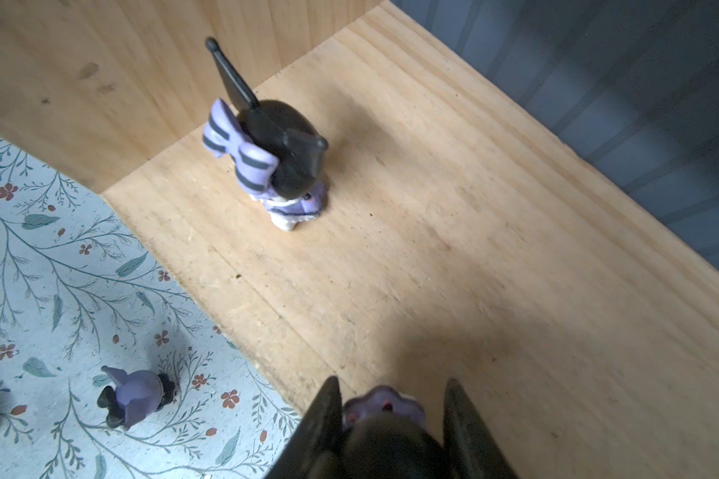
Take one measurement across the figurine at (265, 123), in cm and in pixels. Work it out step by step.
Real size ≈ 2.7 cm
Edge pixels: (230, 156), (287, 104)
Apparent size = sqrt((287 - 230)^2 + (156 - 104)^2) = 77 px
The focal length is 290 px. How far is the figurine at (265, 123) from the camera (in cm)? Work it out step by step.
Distance from the camera = focal length * real size / apparent size = 290 * 2.7 / 77 = 10.2 cm
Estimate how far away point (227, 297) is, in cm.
12.3
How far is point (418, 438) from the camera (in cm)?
7.0
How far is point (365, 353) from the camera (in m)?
0.124
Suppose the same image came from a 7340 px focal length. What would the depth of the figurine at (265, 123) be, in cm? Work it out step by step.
Distance from the camera = focal length * real size / apparent size = 7340 * 2.7 / 77 = 257.4 cm
